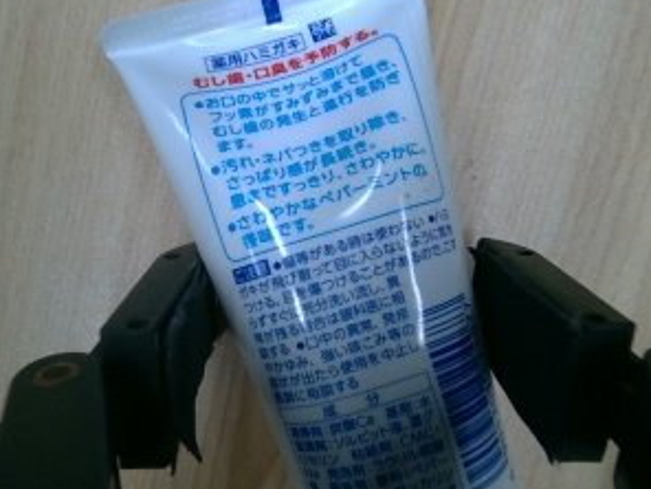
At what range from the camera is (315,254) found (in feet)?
0.267

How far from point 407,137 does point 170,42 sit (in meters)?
0.048

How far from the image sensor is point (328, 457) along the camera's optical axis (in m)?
0.082

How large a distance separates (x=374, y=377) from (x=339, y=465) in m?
0.017

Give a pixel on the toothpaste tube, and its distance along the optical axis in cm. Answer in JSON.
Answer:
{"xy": [324, 250], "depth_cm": 8.1}

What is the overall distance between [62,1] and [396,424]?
10.3 cm

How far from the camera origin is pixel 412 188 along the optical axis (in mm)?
84

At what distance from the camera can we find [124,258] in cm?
10.3

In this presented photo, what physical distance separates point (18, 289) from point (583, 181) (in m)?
0.127

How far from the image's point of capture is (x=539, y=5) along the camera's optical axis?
0.101m

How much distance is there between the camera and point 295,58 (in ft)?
0.282

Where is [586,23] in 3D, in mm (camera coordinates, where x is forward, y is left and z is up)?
(102, -55, 47)

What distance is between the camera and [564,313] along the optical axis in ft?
0.218

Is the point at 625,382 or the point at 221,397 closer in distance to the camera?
the point at 625,382

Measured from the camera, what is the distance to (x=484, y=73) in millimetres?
102

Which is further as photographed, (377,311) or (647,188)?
(647,188)

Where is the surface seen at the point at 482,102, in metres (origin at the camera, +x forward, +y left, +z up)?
(0.103, -0.034, 0.030)
